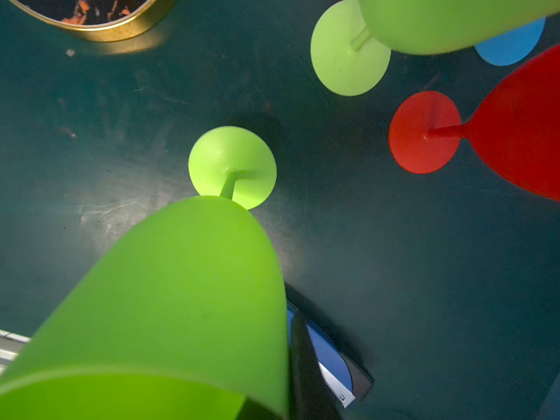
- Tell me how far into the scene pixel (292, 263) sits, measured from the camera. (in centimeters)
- 25.4 cm
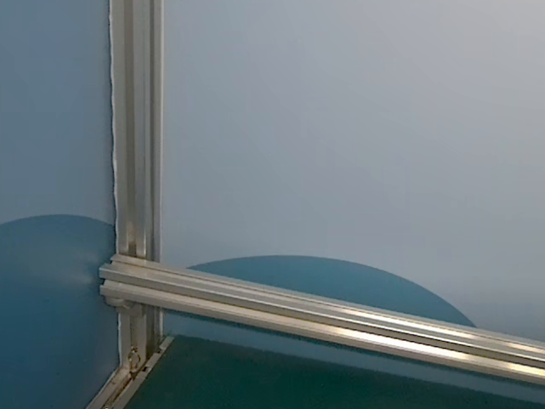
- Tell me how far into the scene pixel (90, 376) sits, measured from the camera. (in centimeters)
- 64.0 cm
